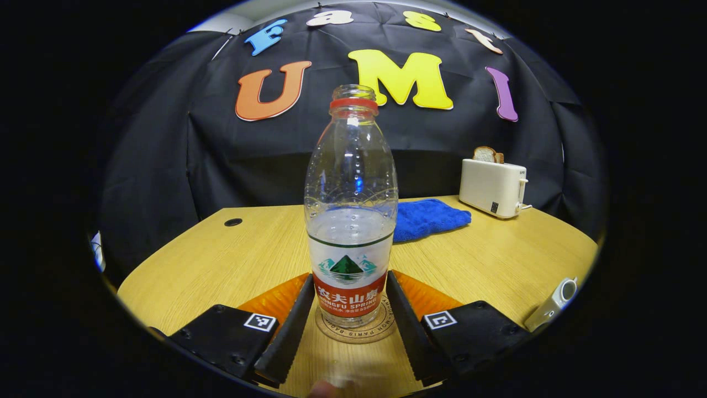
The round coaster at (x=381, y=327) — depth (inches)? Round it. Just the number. 5
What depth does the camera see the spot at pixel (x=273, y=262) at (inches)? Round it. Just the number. 9
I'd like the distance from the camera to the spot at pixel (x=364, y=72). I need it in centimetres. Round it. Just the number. 38
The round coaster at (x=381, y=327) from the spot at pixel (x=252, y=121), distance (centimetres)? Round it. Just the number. 60
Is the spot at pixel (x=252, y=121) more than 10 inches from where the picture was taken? Yes.
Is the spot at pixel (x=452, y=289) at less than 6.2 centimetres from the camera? No.
